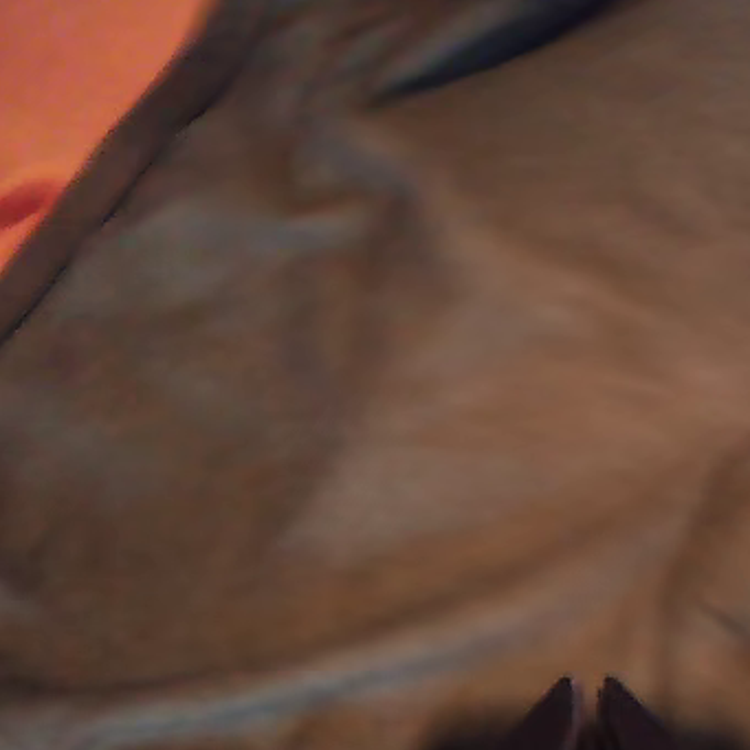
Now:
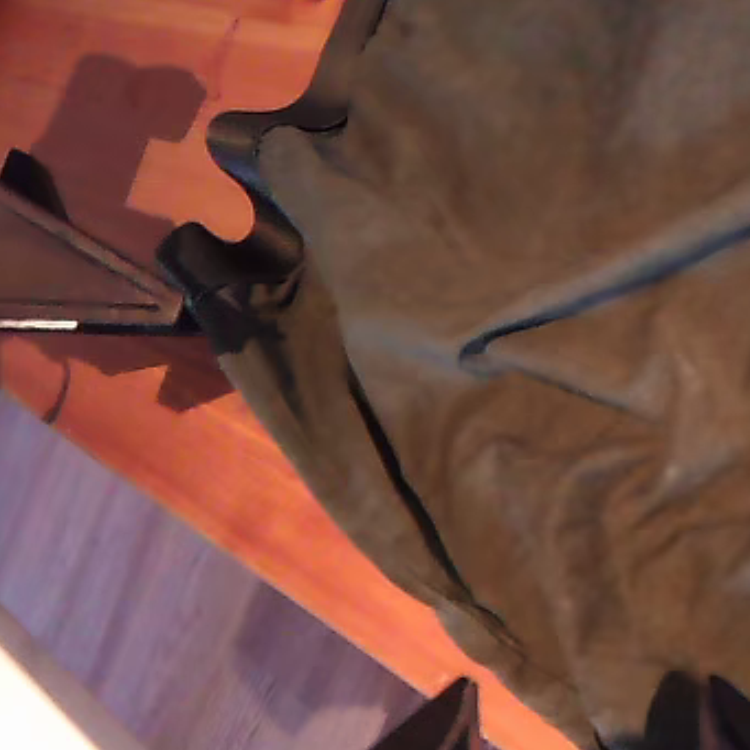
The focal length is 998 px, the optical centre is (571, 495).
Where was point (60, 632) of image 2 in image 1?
out of view
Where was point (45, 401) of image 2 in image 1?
out of view
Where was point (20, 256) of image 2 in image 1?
out of view
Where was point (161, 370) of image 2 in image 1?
out of view
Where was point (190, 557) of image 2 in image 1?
out of view
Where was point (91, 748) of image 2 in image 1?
out of view
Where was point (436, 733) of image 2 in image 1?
on the gripper
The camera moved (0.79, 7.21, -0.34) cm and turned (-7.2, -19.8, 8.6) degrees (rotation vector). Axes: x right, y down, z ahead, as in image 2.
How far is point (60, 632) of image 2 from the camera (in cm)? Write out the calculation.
In image 1: out of view, so can't triangulate
Estimated depth ≈ 173.1 cm
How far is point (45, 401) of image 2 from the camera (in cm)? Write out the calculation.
In image 1: out of view, so can't triangulate
Estimated depth ≈ 43.0 cm
